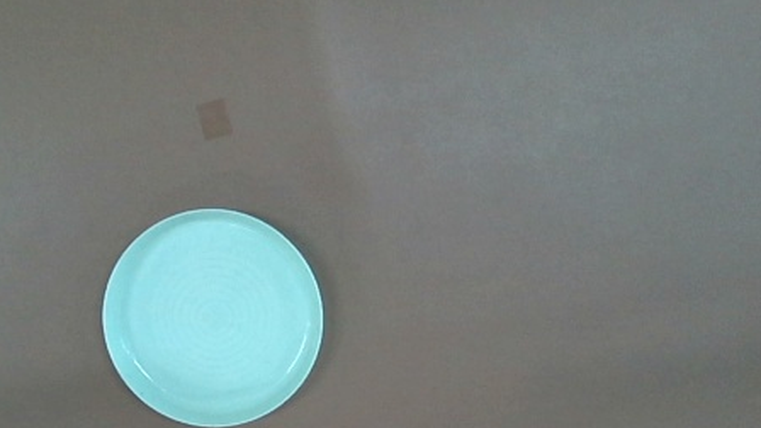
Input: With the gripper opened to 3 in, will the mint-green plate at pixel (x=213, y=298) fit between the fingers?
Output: no
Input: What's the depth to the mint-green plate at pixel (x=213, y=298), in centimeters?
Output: 56.4 cm
